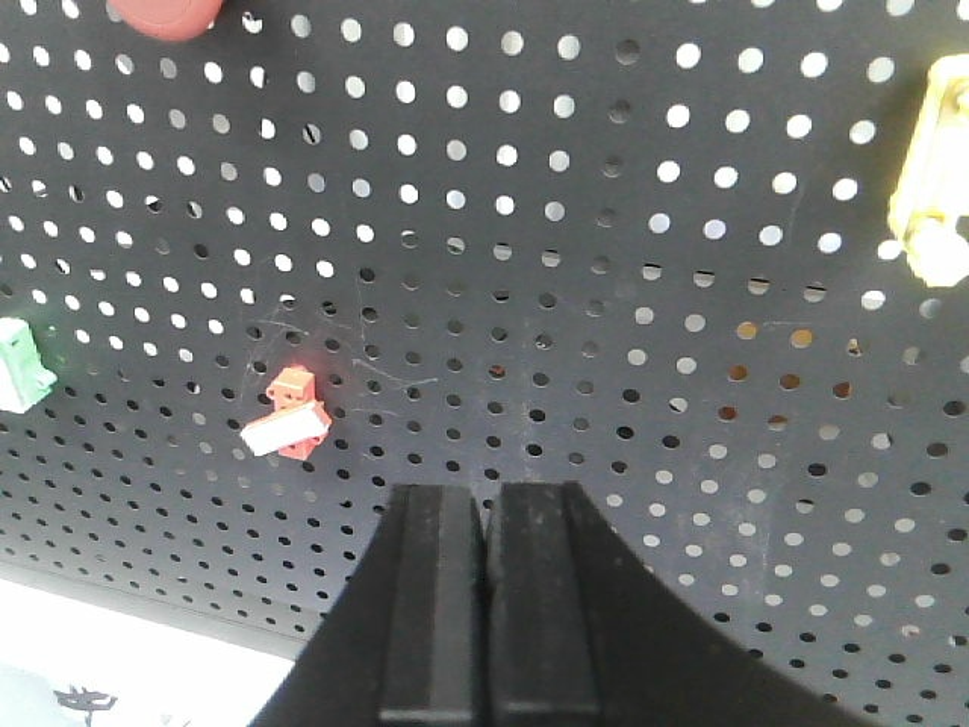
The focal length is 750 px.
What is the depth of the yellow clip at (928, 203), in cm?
18.8
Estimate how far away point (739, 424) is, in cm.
25.4
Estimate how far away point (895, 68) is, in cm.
19.4
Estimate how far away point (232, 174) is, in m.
0.26
